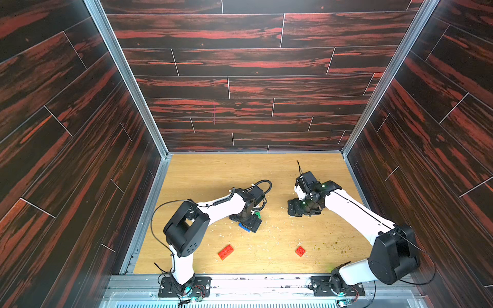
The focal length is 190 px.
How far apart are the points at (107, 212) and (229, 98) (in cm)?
73.8
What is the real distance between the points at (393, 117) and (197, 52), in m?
0.906
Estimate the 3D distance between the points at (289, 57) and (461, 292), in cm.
102.0
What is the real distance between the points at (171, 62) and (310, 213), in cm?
87.2
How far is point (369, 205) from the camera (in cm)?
103.3
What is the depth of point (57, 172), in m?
0.556
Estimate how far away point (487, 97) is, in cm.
52.3
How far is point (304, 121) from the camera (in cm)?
106.3
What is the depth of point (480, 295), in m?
0.543
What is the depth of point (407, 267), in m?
0.437
